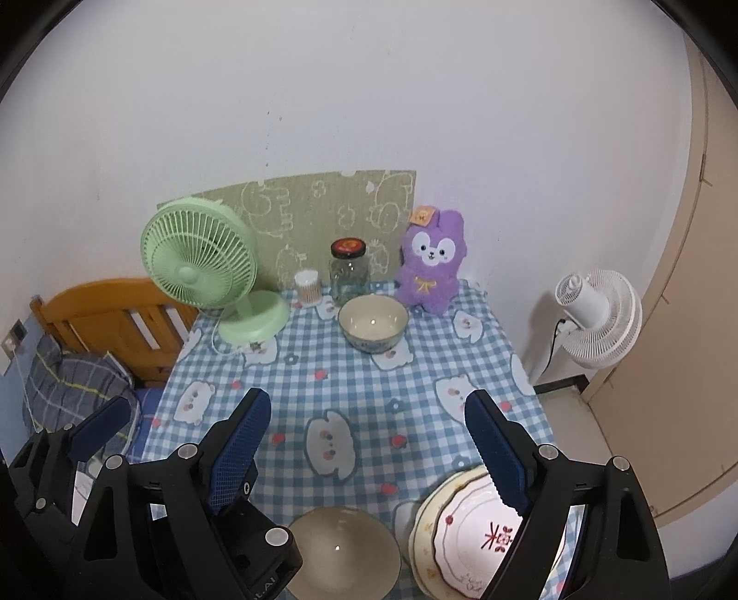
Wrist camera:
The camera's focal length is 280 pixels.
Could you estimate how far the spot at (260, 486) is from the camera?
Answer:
334 mm
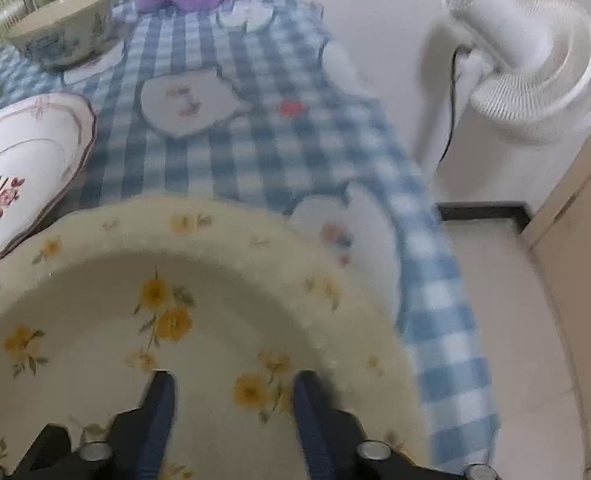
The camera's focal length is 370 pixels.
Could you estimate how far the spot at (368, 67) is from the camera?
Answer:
641 mm
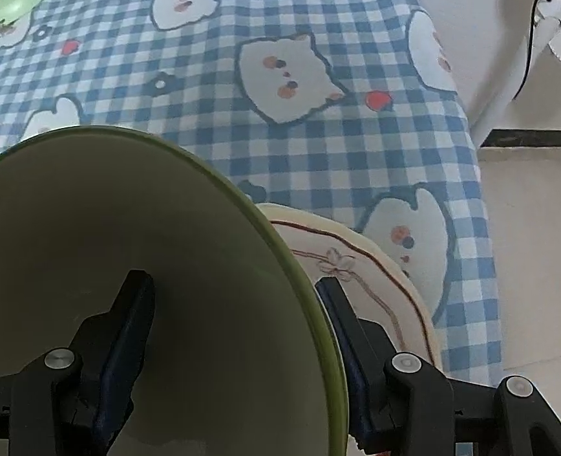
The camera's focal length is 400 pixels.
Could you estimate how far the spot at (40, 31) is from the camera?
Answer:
378 mm
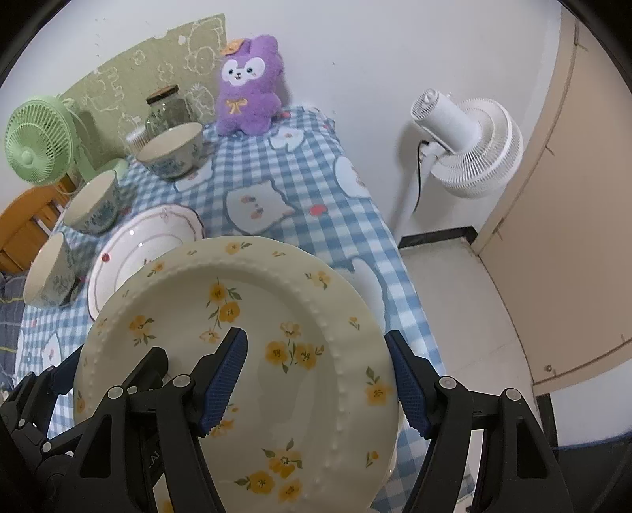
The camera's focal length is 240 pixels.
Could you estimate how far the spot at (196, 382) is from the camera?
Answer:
74 mm
